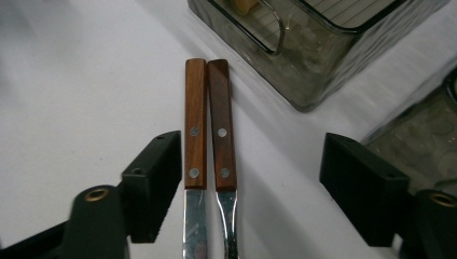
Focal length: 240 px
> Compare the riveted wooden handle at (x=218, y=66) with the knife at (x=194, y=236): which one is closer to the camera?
the knife
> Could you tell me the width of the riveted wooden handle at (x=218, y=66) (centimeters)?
1.4 cm
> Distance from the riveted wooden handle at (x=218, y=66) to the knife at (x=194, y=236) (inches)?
4.6 in
